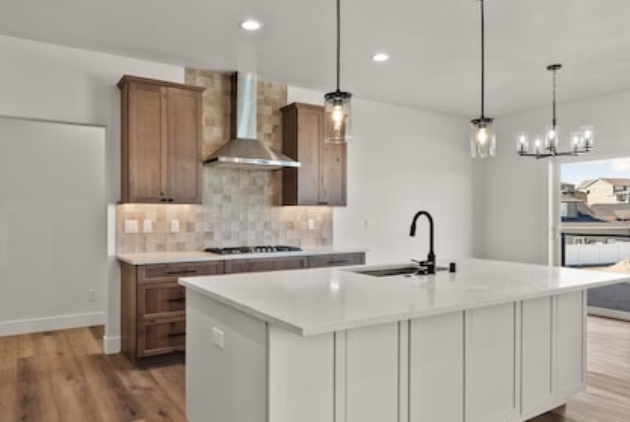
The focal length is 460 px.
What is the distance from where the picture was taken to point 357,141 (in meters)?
5.89

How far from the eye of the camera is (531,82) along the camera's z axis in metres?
5.27

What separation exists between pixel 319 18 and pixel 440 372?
257cm

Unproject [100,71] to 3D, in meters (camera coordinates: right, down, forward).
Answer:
(-1.93, -1.24, 4.03)

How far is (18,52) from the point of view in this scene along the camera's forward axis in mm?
3650

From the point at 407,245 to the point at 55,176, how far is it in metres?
4.39

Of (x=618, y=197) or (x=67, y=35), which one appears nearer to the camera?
(x=67, y=35)

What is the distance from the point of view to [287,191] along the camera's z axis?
498 cm

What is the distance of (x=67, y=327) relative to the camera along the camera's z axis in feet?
15.9

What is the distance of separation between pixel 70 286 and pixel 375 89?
4125 mm

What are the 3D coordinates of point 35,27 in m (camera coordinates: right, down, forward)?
(-2.18, -1.42, 3.46)

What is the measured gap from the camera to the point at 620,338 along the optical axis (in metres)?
4.91

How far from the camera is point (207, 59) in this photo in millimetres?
4275

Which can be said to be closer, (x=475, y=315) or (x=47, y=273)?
(x=475, y=315)

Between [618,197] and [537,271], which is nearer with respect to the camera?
[537,271]

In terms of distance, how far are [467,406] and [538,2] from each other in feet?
8.74

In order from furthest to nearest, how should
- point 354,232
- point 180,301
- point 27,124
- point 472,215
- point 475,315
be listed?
point 472,215 → point 354,232 → point 27,124 → point 180,301 → point 475,315

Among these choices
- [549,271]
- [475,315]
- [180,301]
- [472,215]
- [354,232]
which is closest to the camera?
[475,315]

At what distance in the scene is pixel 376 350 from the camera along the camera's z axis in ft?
6.62

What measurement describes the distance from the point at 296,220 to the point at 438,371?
3.18 meters

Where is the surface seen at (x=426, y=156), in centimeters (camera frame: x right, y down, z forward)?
(152, -75, 658)

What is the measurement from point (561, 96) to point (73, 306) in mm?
6197

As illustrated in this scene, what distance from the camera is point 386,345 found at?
80.5 inches
